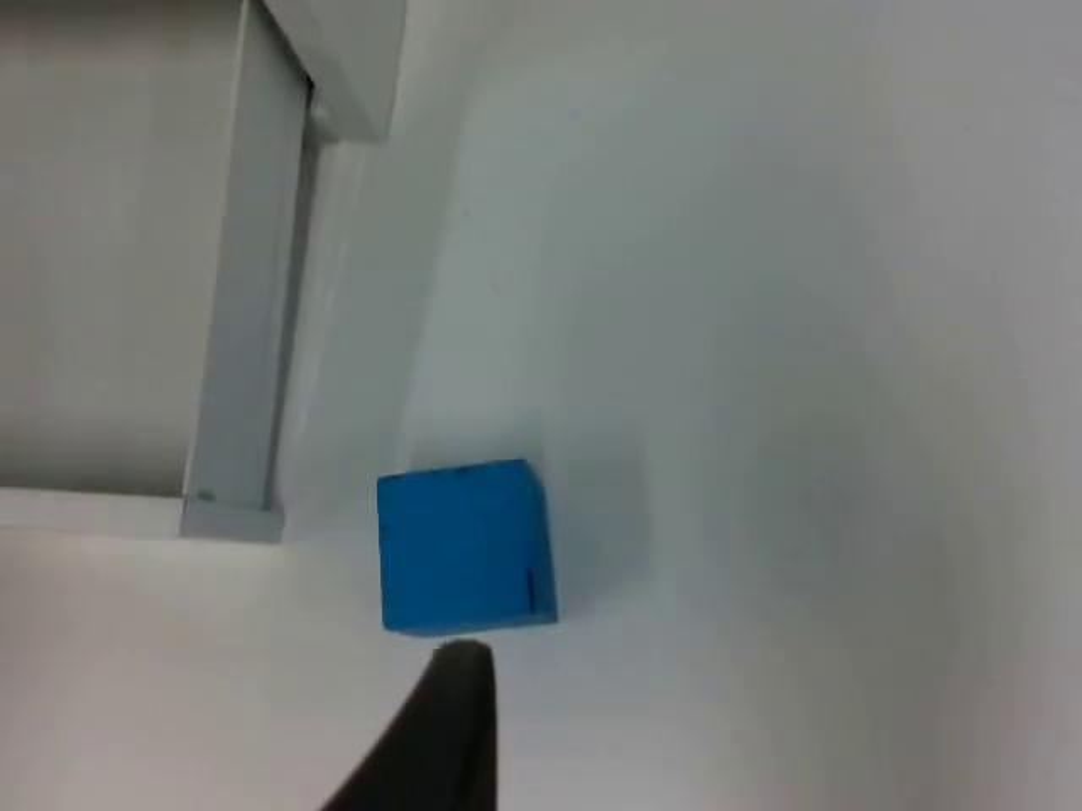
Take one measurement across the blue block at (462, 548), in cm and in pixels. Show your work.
Physical span: about 5.5 cm
Edges: (381, 558), (549, 539)
Span in pixels = sqrt((549 - 381)^2 + (558 - 539)^2) = 169 px
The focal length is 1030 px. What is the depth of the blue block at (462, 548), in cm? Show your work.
Depth = focal length * physical span / span in pixels = 1030 * 5.5 / 169 = 33.5 cm
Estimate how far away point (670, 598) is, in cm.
34.9
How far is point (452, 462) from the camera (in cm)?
37.4
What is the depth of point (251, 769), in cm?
35.3
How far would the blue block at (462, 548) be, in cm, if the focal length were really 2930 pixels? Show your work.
Depth = focal length * physical span / span in pixels = 2930 * 5.5 / 169 = 95.4 cm
